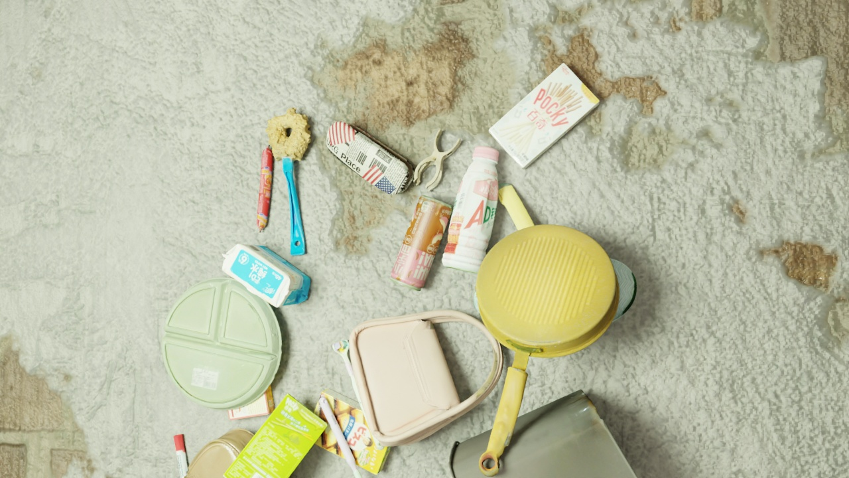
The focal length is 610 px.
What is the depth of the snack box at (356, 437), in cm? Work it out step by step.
Edge pixels: (314, 411), (390, 450)
True size across the line of sight ≈ 14.2 cm
Size in the image = √((390 - 314)² + (450 - 411)²) = 85 px
Distance = focal length × true size / size in the image = 610 × 14.2 / 85 = 101.9 cm
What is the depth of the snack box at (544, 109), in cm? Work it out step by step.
Edge pixels: (504, 151), (582, 81)
True size across the line of sight ≈ 16.4 cm
Size in the image = √((582 - 504)² + (151 - 81)²) = 105 px
Distance = focal length × true size / size in the image = 610 × 16.4 / 105 = 95.3 cm
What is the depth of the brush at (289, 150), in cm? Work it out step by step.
Edge pixels: (278, 115), (305, 253)
True size across the line of sight ≈ 24.2 cm
Size in the image = √((305 - 278)² + (253 - 115)²) = 141 px
Distance = focal length × true size / size in the image = 610 × 24.2 / 141 = 104.7 cm
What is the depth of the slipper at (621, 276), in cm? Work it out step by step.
Edge pixels: (478, 312), (633, 273)
True size across the line of sight ≈ 24.1 cm
Size in the image = √((633 - 478)² + (312 - 273)²) = 160 px
Distance = focal length × true size / size in the image = 610 × 24.1 / 160 = 91.9 cm
